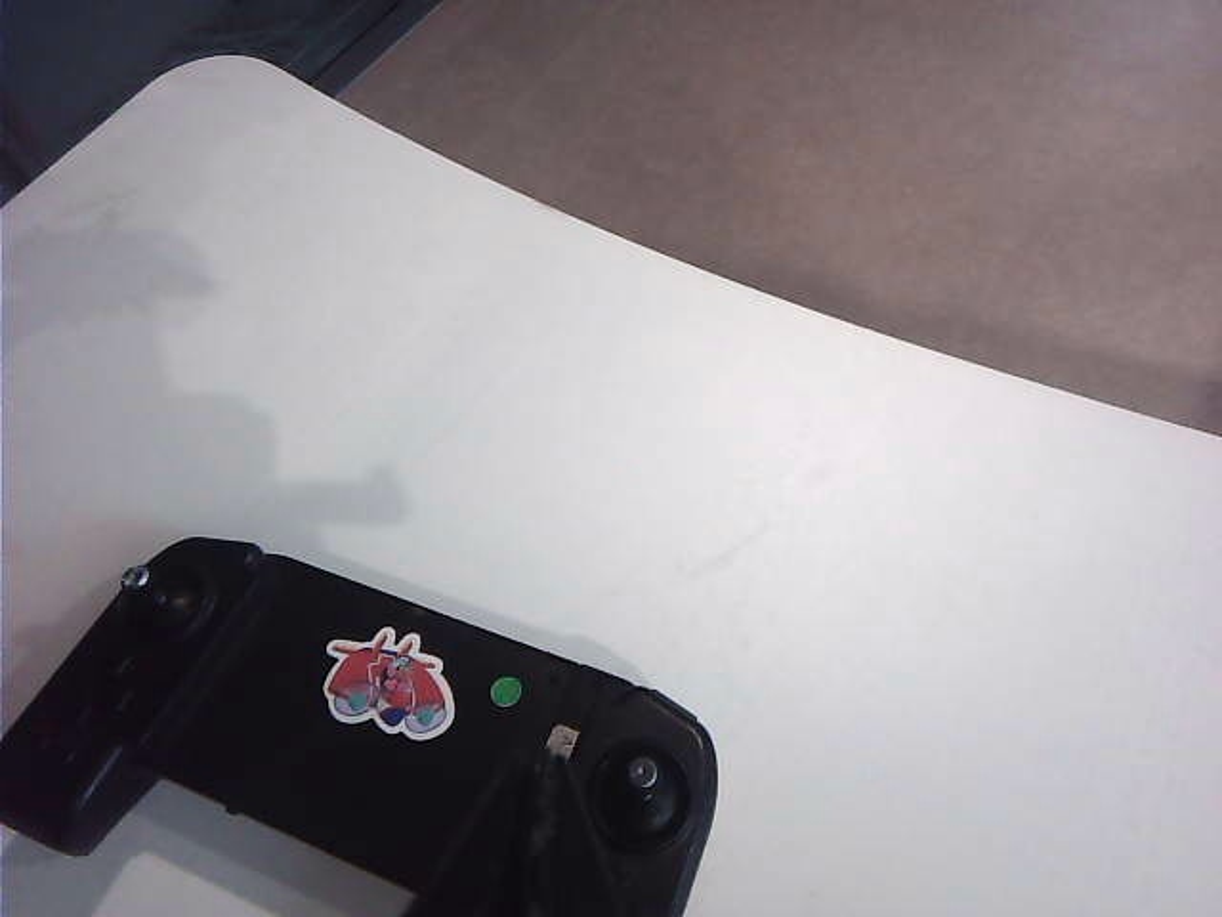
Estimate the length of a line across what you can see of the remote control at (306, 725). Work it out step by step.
Actual size ≈ 22.1 cm
Endpoints: (51, 678), (715, 801)
Size in pixels = √((715 − 51)² + (801 − 678)²) = 675 px
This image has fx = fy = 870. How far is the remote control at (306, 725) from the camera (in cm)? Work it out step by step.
Depth = focal length × actual size / size in pixels = 870 × 22.1 / 675 = 28.5 cm
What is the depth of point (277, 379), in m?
0.39
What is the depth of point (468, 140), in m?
1.37
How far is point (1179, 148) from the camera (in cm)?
123.2
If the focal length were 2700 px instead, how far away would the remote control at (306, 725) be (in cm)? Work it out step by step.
Depth = focal length × actual size / size in pixels = 2700 × 22.1 / 675 = 88.4 cm
